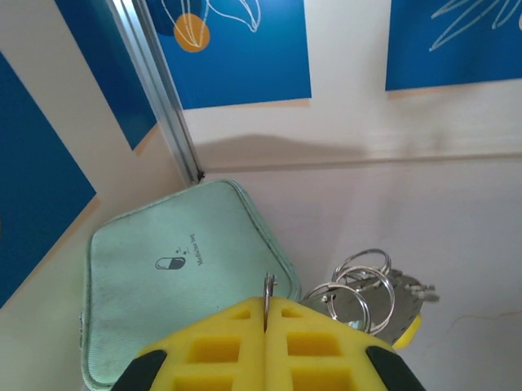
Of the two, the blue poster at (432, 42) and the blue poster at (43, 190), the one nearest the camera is the blue poster at (43, 190).
